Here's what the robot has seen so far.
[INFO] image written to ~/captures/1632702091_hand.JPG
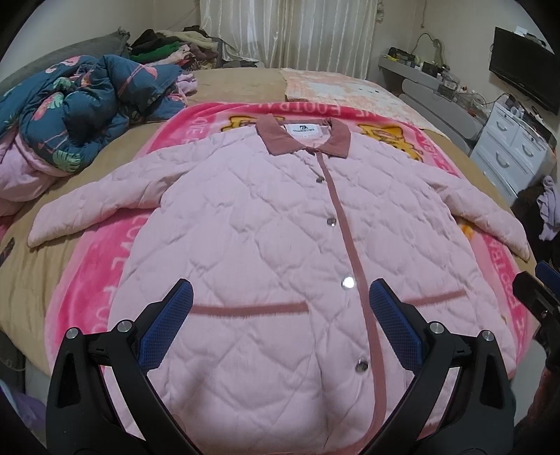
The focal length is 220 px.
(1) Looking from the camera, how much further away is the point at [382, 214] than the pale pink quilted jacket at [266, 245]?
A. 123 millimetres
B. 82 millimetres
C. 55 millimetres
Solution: C.
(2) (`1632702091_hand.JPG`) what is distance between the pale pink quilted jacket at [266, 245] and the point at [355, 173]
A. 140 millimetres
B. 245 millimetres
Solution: B.
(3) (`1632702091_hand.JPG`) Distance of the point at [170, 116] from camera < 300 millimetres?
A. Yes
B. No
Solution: B.
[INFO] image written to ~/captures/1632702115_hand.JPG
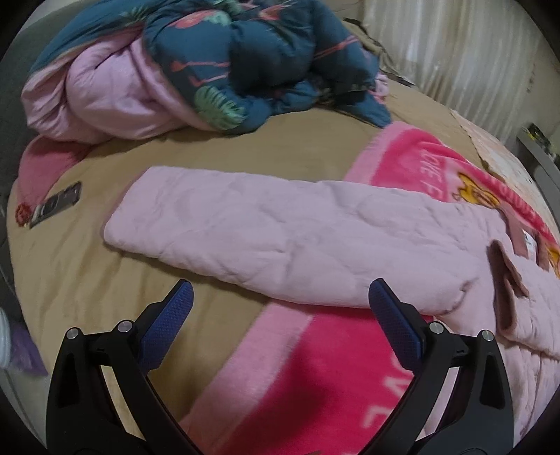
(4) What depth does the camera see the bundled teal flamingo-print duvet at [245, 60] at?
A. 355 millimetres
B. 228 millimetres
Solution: A.
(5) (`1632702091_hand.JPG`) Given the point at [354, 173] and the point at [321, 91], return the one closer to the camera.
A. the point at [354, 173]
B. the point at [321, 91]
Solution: A.
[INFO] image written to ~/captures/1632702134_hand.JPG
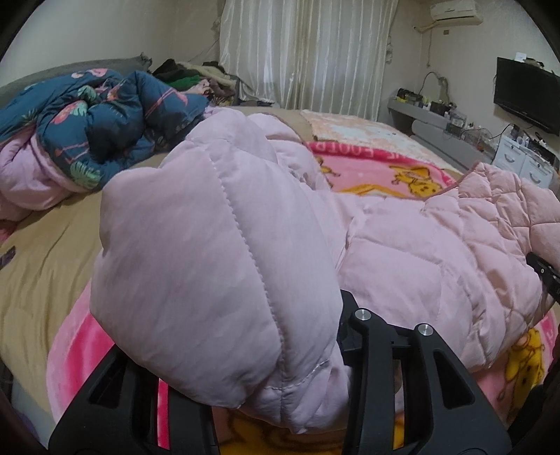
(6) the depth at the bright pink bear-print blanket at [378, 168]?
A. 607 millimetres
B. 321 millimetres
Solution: A.
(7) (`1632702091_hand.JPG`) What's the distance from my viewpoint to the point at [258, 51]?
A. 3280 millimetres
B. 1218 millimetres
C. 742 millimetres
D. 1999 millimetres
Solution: D.
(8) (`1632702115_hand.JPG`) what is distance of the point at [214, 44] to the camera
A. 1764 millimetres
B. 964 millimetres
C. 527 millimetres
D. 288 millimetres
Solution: D.
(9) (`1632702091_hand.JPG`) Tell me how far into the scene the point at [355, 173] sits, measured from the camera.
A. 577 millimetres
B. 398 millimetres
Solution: B.
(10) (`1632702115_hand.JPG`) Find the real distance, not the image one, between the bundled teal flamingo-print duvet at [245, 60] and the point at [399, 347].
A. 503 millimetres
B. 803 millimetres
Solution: A.
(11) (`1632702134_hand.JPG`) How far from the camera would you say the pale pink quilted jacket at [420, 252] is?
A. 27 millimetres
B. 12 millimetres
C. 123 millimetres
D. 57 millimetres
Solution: C.
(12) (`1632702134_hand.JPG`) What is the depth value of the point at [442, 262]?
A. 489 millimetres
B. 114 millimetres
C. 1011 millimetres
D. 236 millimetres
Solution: B.
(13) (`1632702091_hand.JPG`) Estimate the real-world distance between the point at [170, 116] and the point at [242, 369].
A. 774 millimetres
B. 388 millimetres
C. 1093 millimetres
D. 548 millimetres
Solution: A.
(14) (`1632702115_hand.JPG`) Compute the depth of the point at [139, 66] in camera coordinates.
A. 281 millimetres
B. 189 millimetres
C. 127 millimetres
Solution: A.
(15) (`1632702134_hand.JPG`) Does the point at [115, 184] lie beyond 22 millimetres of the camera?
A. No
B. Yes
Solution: B.
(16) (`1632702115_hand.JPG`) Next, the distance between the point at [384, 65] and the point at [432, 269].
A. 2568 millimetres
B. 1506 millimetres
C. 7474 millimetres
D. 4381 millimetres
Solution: A.
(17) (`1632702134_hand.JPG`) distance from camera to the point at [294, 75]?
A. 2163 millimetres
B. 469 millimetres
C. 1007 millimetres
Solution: A.
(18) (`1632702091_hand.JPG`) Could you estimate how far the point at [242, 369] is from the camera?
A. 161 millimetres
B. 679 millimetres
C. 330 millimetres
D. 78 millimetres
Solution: A.
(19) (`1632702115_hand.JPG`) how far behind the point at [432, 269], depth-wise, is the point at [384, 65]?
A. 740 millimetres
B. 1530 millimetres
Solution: B.
